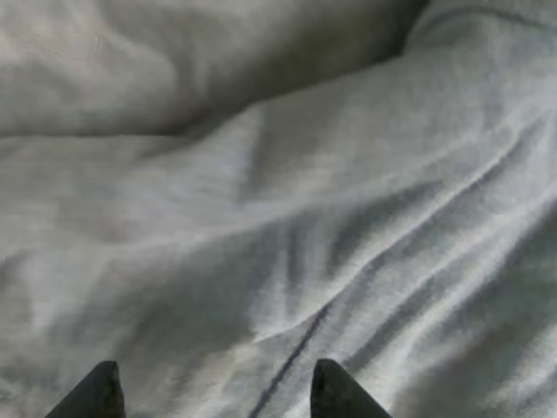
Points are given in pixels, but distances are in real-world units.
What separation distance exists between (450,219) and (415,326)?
1.00 inches

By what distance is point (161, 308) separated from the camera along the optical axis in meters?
0.117

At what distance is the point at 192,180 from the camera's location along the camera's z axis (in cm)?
9.3

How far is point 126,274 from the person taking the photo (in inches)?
4.64

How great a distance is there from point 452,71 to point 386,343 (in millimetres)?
62

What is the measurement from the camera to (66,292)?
0.386ft

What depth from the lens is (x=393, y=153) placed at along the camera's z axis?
0.091m

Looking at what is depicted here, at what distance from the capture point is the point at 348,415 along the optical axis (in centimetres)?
7.3

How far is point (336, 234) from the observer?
111mm

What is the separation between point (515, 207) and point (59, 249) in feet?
0.310

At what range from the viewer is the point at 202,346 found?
0.112 metres

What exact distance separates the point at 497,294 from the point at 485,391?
21 mm

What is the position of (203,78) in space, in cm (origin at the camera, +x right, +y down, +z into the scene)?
(-1.5, -2.7, 11.0)

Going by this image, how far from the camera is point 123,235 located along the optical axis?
99 mm

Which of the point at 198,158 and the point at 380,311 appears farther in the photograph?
the point at 380,311

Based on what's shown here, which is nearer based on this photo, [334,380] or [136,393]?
[334,380]

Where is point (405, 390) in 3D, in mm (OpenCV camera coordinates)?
(29, 41, 129)

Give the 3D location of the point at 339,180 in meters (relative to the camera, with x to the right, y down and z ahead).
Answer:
(0.010, -0.005, 0.094)

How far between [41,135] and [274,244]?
5.6 cm

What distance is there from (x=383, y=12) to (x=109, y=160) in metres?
0.058

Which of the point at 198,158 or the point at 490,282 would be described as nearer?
the point at 198,158
